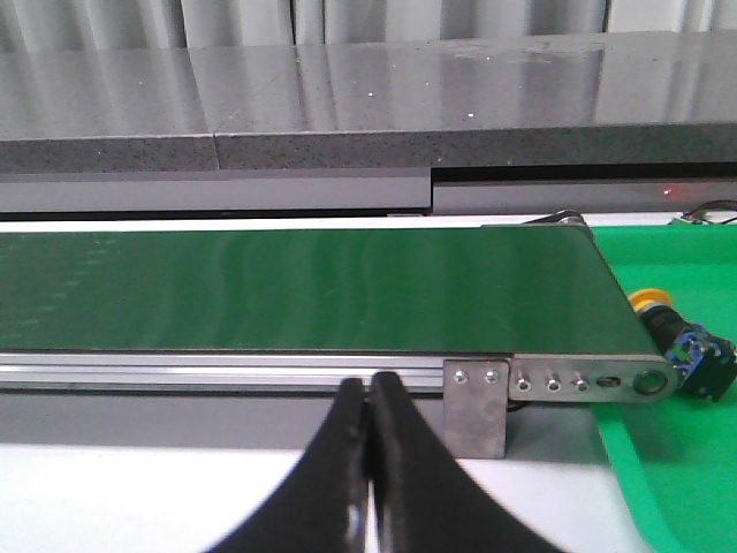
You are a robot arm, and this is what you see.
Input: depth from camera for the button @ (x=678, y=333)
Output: 13.8 inches.
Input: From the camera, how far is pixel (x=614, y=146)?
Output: 21.7 inches.
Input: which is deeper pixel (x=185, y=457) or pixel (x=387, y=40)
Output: Pixel (x=387, y=40).
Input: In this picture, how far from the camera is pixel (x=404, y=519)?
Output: 2.6 inches.
